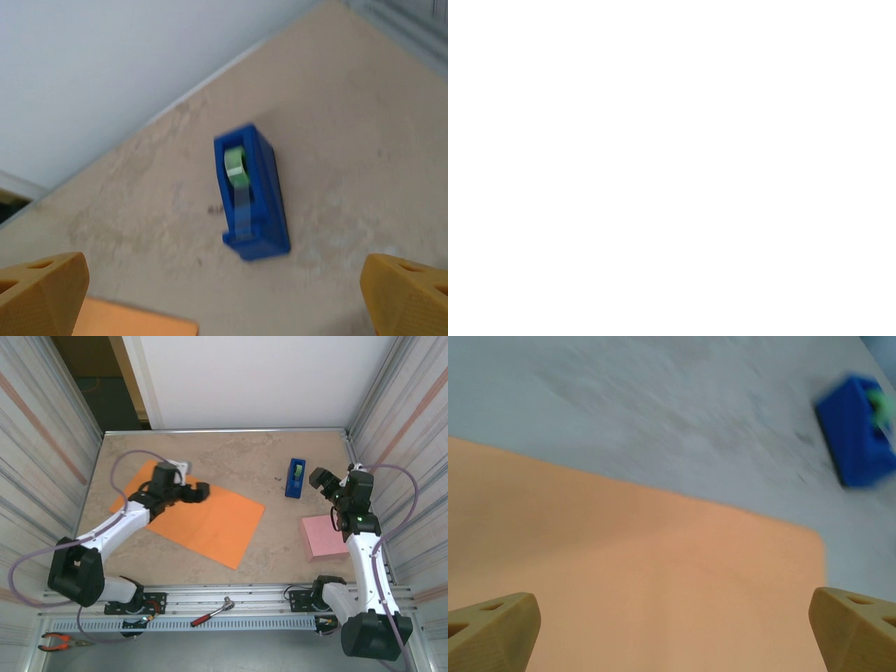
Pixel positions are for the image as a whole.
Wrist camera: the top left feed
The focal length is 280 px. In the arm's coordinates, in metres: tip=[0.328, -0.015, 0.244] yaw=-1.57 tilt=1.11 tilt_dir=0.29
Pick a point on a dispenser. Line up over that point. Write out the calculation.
Dispenser: at (252, 192)
Where the gripper would land: (346, 314)
Offset right in the image ≈ -0.065 m
Offset up in the image ≈ 0.121 m
Image right, in the arm's axes = (cos(yaw), sin(yaw)) = (cos(-1.57), sin(-1.57)) = (0.001, -1.000)
Image up, in the arm's axes = (-sin(yaw), cos(yaw)) = (1.000, 0.001)
Move = offset right × image right + offset up × image up = -0.065 × (0.001, -1.000) + 0.121 × (1.000, 0.001) = (0.121, 0.065) m
Goal = tip + move = (0.328, -0.015) + (0.121, 0.065) = (0.449, 0.050) m
Length of the move = √(0.121² + 0.065²) = 0.137 m
Lined up before moving (within 0.02 m)? 0.137 ≥ 0.02, so no
